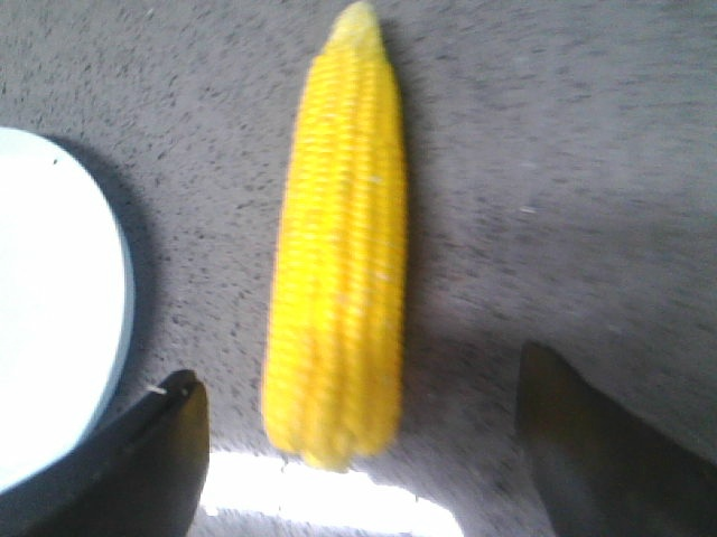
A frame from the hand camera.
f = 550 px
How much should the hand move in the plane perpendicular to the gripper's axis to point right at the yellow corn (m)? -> left 0.010; up 0.009
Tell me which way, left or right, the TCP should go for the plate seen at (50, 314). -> left
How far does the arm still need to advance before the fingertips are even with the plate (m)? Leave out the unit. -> 0.132
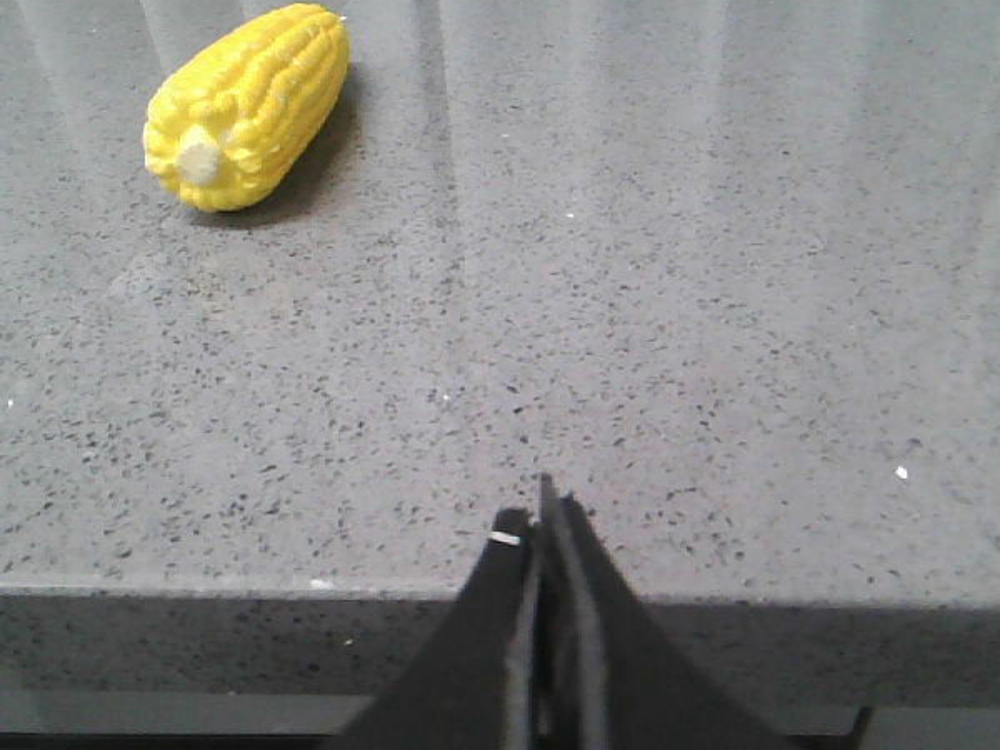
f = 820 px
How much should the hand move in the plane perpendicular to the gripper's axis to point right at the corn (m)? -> left 0.098; up 0.048
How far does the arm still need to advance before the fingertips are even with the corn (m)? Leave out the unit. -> 0.190
